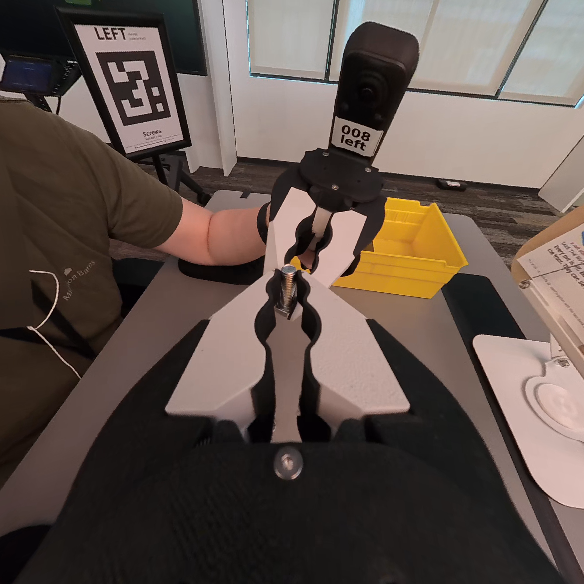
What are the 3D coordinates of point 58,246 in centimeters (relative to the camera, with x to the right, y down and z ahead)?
(-28.5, -5.5, 30.0)

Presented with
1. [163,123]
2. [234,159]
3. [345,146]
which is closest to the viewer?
[345,146]

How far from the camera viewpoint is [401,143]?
2509mm

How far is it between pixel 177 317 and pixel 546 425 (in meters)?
0.565

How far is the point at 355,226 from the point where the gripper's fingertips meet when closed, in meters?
0.071

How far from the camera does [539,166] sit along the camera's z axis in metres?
2.538

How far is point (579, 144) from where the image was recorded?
2351mm

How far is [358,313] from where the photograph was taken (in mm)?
98

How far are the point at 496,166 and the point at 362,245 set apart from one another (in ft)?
11.272

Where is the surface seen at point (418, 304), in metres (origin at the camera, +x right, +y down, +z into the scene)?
(0.246, 0.024, 0.475)

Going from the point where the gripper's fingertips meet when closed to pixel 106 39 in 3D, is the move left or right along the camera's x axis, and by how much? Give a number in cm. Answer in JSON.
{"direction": "left", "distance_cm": 43.9}

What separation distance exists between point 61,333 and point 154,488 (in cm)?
38.7

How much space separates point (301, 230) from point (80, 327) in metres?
0.356

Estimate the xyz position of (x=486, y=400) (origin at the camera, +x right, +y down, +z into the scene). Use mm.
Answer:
(280, 157, 354)

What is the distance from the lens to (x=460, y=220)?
70.3 cm

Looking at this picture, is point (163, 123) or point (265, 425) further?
point (163, 123)

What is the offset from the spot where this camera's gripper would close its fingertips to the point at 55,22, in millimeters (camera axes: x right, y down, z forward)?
(-1010, -1141, 894)

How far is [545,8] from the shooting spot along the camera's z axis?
6.089 feet

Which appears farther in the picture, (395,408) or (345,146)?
(345,146)

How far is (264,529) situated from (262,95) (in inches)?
118.08

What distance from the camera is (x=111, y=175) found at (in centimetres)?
31.9

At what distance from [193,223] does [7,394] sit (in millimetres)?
304

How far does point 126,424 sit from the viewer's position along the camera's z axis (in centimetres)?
6.1

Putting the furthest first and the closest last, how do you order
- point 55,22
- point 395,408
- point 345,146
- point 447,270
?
point 55,22 → point 447,270 → point 345,146 → point 395,408

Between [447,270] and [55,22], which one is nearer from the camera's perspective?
[447,270]

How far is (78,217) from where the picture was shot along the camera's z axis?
306 millimetres

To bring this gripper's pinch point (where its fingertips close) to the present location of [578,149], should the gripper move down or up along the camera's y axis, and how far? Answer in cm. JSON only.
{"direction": "up", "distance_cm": 135.6}
